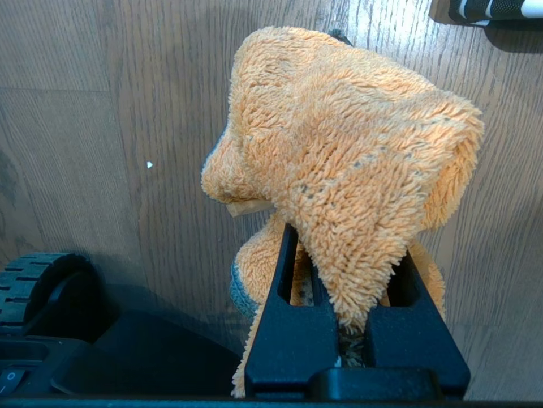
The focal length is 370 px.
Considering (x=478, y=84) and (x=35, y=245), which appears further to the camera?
(x=35, y=245)

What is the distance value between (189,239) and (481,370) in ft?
1.520

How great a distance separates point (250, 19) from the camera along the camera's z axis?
0.364 m

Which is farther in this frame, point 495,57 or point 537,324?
point 537,324

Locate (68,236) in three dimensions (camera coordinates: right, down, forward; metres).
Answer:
(-0.260, 0.041, 0.498)

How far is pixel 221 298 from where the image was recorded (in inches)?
20.00

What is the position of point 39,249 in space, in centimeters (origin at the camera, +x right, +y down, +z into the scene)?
(-30.5, 5.9, 51.4)

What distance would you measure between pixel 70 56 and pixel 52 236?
0.229m

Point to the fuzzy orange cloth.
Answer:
[340, 142]

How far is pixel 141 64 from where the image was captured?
1.303 feet

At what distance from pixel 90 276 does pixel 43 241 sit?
7.3 centimetres

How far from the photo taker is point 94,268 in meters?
0.515

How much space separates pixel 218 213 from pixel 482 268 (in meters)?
0.342

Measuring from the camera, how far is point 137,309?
0.533 m

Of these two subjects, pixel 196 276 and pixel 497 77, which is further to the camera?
pixel 196 276

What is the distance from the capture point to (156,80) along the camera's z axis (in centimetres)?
40.2

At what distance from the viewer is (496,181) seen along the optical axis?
15.73 inches

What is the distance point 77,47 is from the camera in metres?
0.400
